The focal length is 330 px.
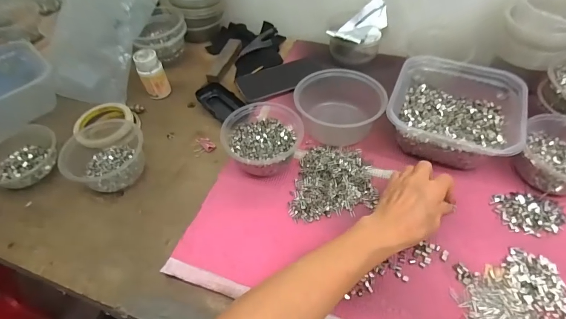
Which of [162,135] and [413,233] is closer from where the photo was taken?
[413,233]

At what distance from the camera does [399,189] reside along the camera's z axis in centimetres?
40.1

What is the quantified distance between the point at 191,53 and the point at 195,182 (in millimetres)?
321

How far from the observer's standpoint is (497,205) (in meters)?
0.445

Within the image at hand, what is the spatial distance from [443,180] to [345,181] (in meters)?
0.126

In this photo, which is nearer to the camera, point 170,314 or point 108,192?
point 170,314

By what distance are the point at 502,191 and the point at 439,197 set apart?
13.8 cm

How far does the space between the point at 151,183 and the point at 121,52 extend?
25.1 centimetres

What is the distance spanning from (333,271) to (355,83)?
1.179ft

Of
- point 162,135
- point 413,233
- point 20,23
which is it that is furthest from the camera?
point 20,23

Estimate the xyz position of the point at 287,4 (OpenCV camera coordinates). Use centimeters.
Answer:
(1.0, -35.9, 77.0)

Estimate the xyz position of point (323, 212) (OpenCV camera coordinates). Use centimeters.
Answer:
(5.4, 7.1, 44.8)

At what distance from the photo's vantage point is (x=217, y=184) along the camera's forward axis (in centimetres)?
48.3

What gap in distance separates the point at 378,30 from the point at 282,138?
0.899 feet

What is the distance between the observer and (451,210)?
1.437ft

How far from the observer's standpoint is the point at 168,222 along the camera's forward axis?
0.472 metres

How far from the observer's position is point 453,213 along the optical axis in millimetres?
439

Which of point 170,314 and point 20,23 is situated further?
point 20,23

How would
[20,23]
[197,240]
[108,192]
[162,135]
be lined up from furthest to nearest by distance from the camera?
[20,23] → [162,135] → [108,192] → [197,240]

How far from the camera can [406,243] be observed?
0.366m

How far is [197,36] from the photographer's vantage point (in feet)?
2.333

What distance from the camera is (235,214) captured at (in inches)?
17.80

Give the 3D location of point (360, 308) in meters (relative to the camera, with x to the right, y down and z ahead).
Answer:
(0.087, 0.168, 0.375)
